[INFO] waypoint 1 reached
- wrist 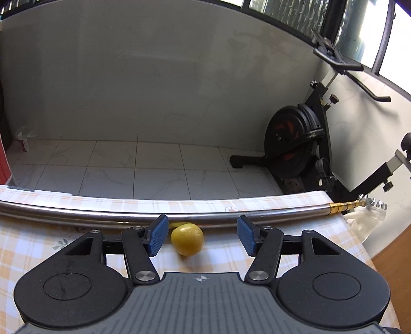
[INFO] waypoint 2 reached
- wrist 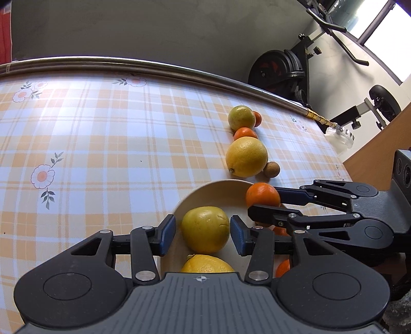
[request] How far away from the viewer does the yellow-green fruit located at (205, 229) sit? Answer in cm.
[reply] 15.7 centimeters
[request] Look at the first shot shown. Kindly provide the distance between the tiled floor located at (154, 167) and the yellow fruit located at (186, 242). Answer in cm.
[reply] 92.9 centimeters
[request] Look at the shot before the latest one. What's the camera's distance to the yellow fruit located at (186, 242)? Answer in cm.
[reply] 24.8 centimeters
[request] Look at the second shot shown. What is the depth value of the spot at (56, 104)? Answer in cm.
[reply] 21.0 centimeters
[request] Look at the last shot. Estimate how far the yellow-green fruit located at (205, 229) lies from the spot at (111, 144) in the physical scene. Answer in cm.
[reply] 15.5 centimeters
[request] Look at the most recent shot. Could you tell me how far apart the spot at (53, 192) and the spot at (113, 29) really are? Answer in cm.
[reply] 126.6 centimeters
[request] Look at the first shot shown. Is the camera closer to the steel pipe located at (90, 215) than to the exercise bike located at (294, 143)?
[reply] yes
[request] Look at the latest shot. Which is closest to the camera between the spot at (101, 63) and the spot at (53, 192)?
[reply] the spot at (53, 192)
